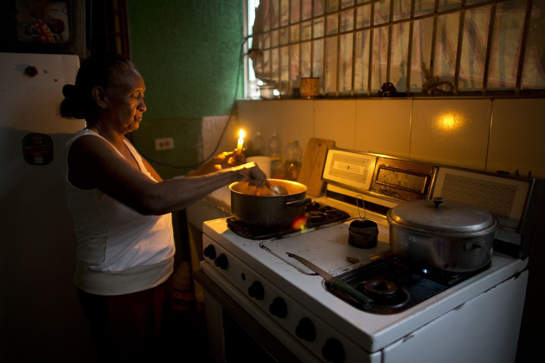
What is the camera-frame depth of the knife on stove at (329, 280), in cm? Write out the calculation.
Edge pixels: (287, 252), (370, 305)
Physical size across the line of sight ≈ 25.3 cm
Size in the image = √((370 - 287)² + (305 - 252)²) = 98 px
Focal length ≈ 370 px
Distance from the camera = focal length · physical size / size in the image = 370 · 25.3 / 98 = 95.5 cm
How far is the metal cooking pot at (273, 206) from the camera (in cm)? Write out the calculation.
Edge pixels: (230, 207), (310, 200)
Physical size across the line of sight ≈ 28.9 cm
Size in the image = √((310 - 230)² + (207 - 200)²) = 80 px
Distance from the camera = focal length · physical size / size in the image = 370 · 28.9 / 80 = 133.7 cm
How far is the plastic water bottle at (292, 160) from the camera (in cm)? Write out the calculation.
Edge pixels: (293, 140), (292, 180)
Physical size across the line of sight ≈ 24.4 cm
Size in the image = √((293 - 292)² + (180 - 140)²) = 40 px
Distance from the camera = focal length · physical size / size in the image = 370 · 24.4 / 40 = 225.7 cm
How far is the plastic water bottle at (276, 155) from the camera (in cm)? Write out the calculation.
Edge pixels: (275, 132), (275, 178)
Physical size across the line of sight ≈ 29.4 cm
Size in the image = 178 - 132 = 46 px
Distance from the camera = focal length · physical size / size in the image = 370 · 29.4 / 46 = 236.5 cm
